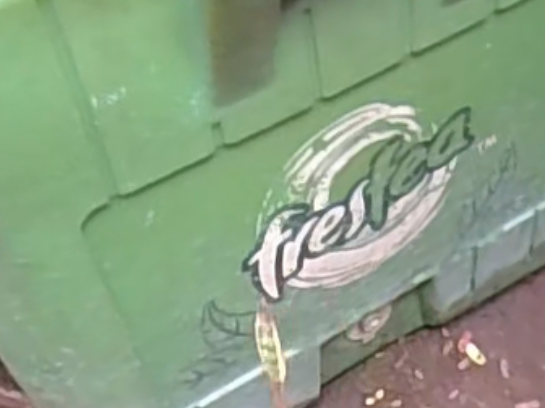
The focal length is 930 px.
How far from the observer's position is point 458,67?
0.502 metres

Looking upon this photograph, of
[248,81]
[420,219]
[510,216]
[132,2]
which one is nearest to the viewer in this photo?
[132,2]

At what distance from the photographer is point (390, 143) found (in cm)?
50.9

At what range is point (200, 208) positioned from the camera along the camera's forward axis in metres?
0.464

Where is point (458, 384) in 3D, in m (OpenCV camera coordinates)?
(0.134, 0.131, 0.664)

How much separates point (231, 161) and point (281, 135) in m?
0.028

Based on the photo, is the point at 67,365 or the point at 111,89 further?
the point at 67,365

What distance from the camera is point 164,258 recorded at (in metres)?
0.476

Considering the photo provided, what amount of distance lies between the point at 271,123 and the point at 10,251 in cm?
13.3

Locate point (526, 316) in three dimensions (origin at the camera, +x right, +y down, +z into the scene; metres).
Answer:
(0.193, 0.086, 0.696)

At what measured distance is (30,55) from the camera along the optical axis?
35.9 cm

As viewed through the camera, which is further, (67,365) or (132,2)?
(67,365)

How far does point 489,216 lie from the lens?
0.618 metres

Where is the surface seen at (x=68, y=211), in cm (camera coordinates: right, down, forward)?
(-9.0, 0.3, 41.9)

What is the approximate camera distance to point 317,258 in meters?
0.543

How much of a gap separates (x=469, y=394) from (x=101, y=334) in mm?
296

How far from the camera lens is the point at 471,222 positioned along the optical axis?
60.9 centimetres

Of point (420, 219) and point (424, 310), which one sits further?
point (424, 310)

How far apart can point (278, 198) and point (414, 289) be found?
184 mm

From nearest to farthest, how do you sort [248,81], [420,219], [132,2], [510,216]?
[132,2], [248,81], [420,219], [510,216]

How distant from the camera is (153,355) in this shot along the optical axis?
518 millimetres

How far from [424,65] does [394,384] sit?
27.6cm

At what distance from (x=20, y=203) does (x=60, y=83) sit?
0.197 feet
